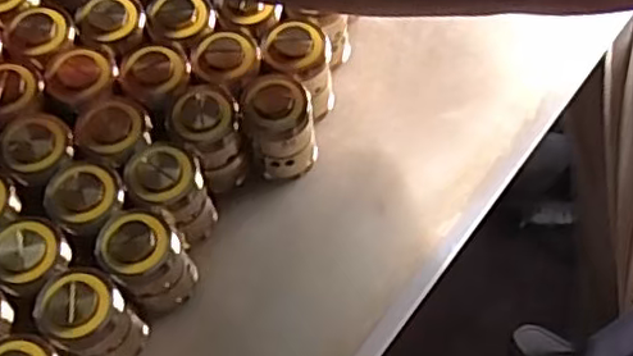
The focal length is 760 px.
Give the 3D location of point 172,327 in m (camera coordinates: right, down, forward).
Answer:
(-0.079, 0.083, 0.430)

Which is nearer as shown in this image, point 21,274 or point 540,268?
point 21,274

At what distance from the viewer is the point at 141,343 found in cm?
43.5

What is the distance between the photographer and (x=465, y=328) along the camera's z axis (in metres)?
1.24

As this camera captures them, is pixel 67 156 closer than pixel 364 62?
Yes

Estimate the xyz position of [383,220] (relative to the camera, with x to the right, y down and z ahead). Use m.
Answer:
(0.040, 0.026, 0.454)

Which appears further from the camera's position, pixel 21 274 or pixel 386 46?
pixel 386 46

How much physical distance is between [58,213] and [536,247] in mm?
974

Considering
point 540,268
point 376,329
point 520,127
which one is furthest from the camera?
point 540,268

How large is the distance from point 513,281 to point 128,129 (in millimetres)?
940

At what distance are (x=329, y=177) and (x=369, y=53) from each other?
9.4 cm

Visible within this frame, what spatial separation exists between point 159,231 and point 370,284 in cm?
12.4

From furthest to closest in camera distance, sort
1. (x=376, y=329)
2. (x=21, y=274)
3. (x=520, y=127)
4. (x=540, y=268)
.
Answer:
(x=540, y=268)
(x=520, y=127)
(x=376, y=329)
(x=21, y=274)

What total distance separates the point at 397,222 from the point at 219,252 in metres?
0.11

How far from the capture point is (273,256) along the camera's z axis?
44.4 centimetres

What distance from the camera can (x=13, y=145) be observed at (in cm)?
40.4

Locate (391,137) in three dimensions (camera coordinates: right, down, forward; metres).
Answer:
(0.047, -0.025, 0.474)

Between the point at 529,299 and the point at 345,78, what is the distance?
854mm

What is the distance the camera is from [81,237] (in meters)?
0.40

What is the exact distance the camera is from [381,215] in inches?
17.90

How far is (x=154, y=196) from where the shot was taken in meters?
0.40

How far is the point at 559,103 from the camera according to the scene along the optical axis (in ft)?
1.60

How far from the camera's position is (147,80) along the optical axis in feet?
1.39
